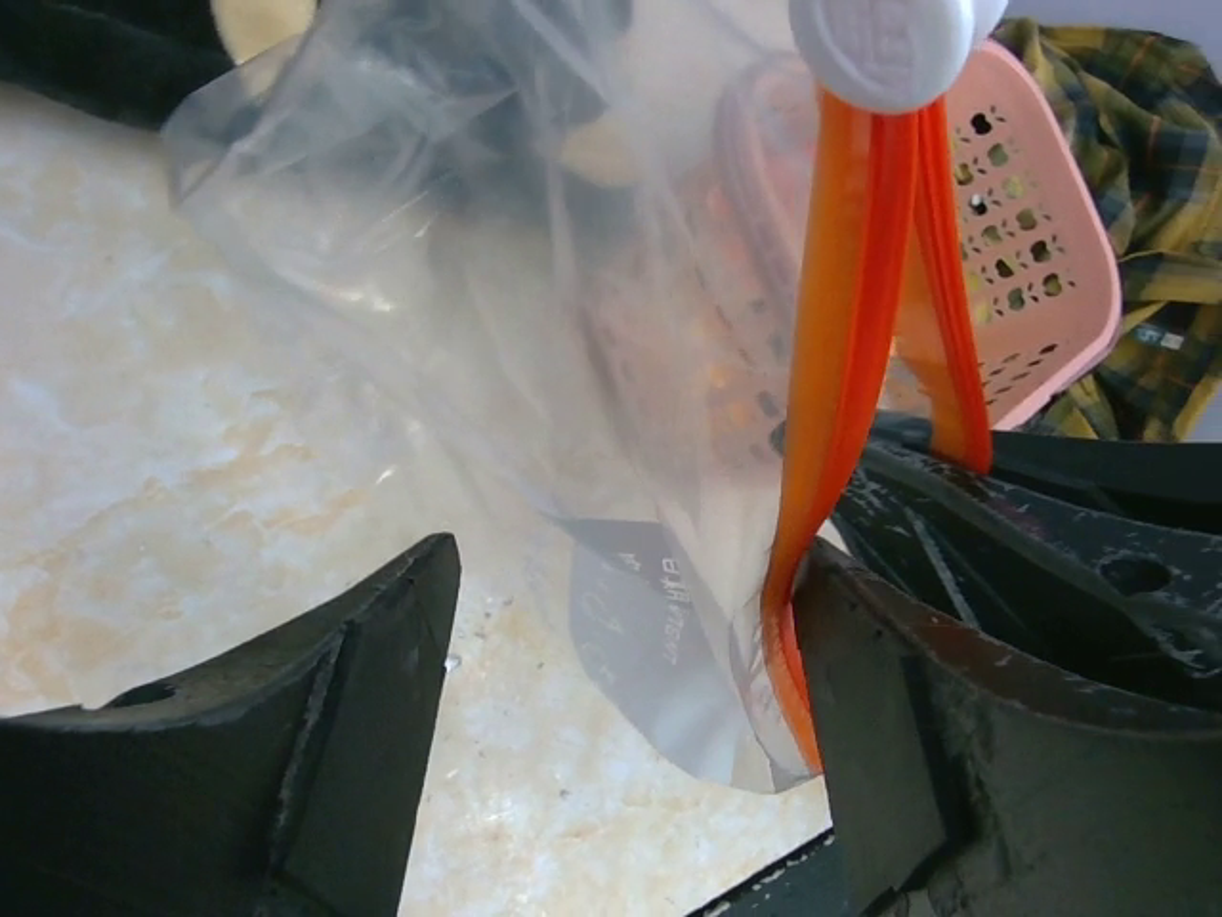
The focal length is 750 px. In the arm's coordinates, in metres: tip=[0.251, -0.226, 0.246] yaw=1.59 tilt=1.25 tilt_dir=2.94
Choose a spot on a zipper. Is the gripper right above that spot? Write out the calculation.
Zipper: pixel (841, 363)
Spot straight below the gripper: (358, 636)
Offset right in the image ≈ 0.003 m
Offset up in the image ≈ 0.020 m
Image right, in the arm's axes = (cos(yaw), sin(yaw)) = (cos(1.59), sin(1.59)) = (-0.019, 1.000)
Image up, in the arm's axes = (-sin(yaw), cos(yaw)) = (-1.000, -0.019)
Move = offset right × image right + offset up × image up = 0.003 × (-0.019, 1.000) + 0.020 × (-1.000, -0.019) = (-0.020, 0.003) m
Target = tip + move = (0.251, -0.226) + (-0.020, 0.003) = (0.231, -0.223) m
Length of the move = √((-0.020)² + 0.003²) = 0.02022 m
Lined up (within 0.02 m)? 0.02022 ≥ 0.02, so no
